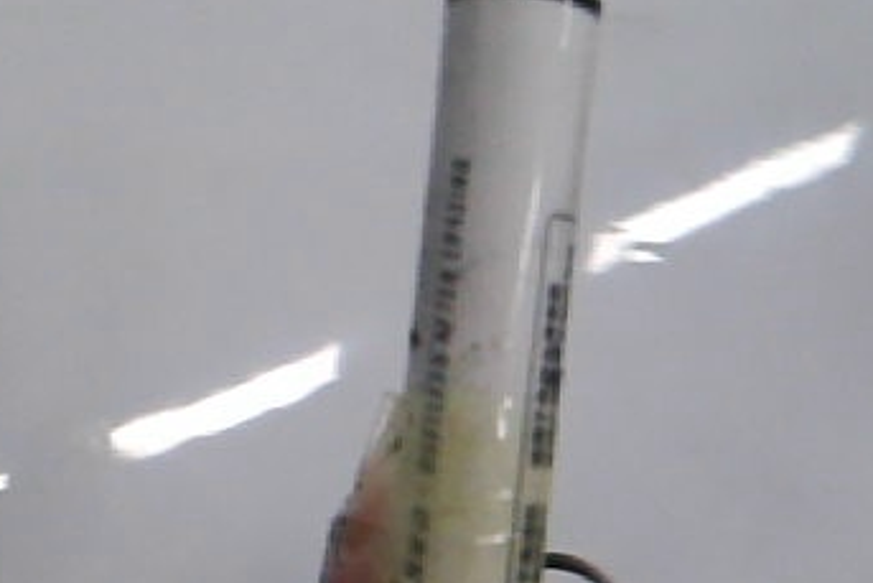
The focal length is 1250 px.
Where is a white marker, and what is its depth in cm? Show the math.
Pixel: (441, 530)
Edges: (376, 447), (550, 468)
Span in pixels = sqrt((550 - 376)^2 + (468 - 447)^2) = 175 px
Real span ≈ 1.5 cm
Depth = focal length * real span / span in pixels = 1250 * 1.5 / 175 = 10.7 cm
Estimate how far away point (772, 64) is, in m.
0.300
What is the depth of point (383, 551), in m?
0.104
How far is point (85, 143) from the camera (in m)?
0.226
